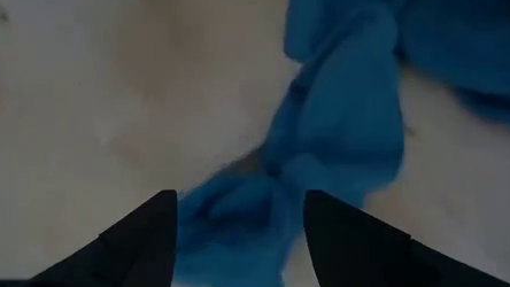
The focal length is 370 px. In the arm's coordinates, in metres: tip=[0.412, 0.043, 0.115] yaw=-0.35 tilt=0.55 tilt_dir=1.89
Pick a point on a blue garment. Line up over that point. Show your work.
Blue garment: at (340, 117)
Going straight down, the gripper lands at: (281, 188)
Offset right in the picture ≈ 0.027 m
Offset up in the picture ≈ 0.034 m
Picture right, in the arm's axes = (cos(yaw), sin(yaw)) = (cos(-0.35), sin(-0.35)) = (0.939, -0.343)
Picture up, in the arm's axes = (-sin(yaw), cos(yaw)) = (0.343, 0.939)
Move = offset right × picture right + offset up × picture up = 0.027 × (0.939, -0.343) + 0.034 × (0.343, 0.939) = (0.037, 0.023) m
Target = tip + move = (0.412, 0.043) + (0.037, 0.023) = (0.449, 0.066) m
Distance to move = √(0.037² + 0.023²) = 0.044 m
Lined up to begin with (within 0.02 m)? 0.044 ≥ 0.02, so no
